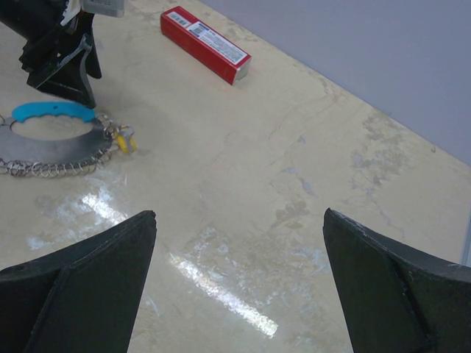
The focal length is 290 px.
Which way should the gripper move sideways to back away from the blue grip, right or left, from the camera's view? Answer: Right.
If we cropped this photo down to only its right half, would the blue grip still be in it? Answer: No.
